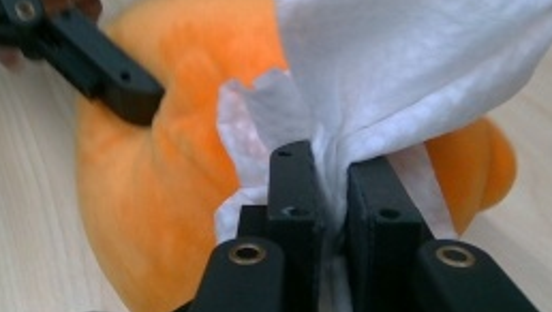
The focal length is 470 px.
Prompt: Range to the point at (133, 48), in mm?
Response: 139

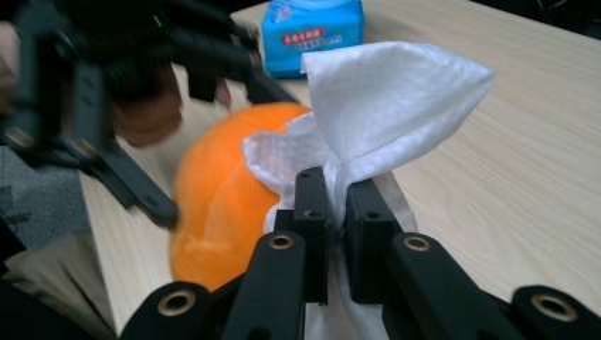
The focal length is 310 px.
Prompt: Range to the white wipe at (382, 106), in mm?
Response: 90

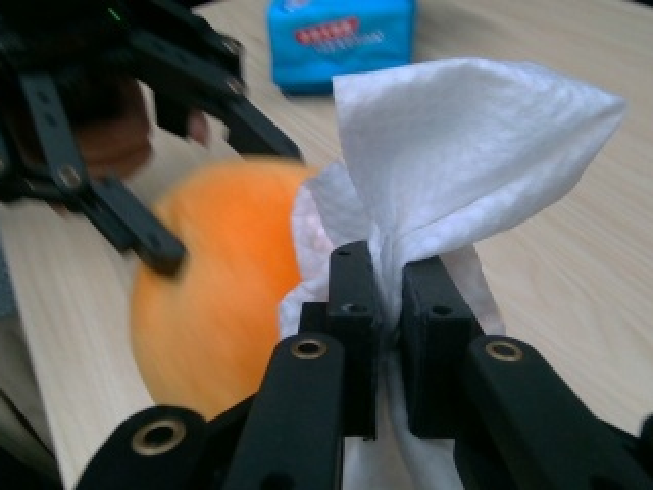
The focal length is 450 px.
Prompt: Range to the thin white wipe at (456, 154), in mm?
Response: 90

